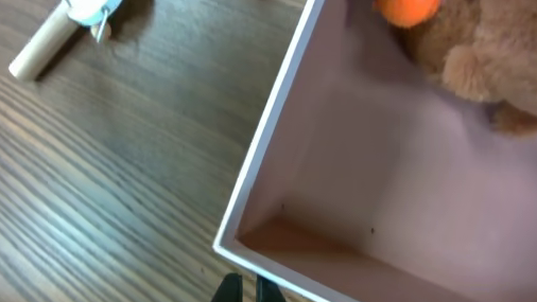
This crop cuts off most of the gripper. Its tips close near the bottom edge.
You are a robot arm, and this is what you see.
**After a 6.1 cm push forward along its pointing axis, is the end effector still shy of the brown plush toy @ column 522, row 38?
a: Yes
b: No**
b

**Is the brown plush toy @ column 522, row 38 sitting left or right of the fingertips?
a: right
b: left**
a

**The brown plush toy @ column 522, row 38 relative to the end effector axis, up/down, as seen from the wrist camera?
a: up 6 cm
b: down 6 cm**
a

